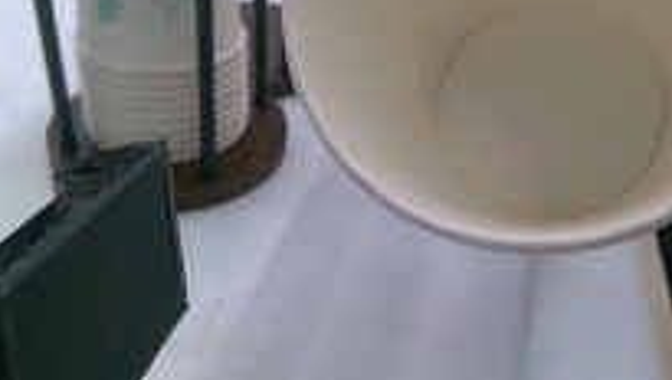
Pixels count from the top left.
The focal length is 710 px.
Work out whether the spot at 116,273 or the spot at 204,352 is the more distant one. Answer: the spot at 204,352
What's the z-distance of the spot at 499,332 from the camera? Answer: 265 mm
From where this photo was taken, how far away is the spot at 47,361? Answer: 67 mm
